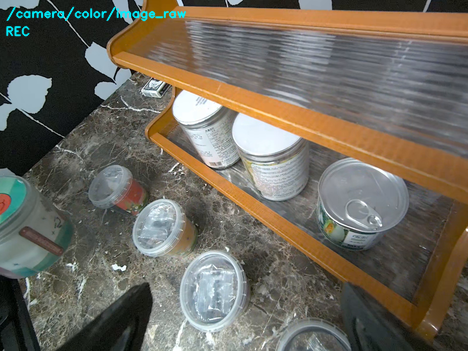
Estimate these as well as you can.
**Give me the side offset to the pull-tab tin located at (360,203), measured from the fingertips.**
10.7 centimetres right.

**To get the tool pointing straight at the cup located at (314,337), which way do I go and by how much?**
5.7 centimetres right, then 8.9 centimetres down.

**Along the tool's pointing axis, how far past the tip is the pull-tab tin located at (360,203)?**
About 9.2 centimetres.

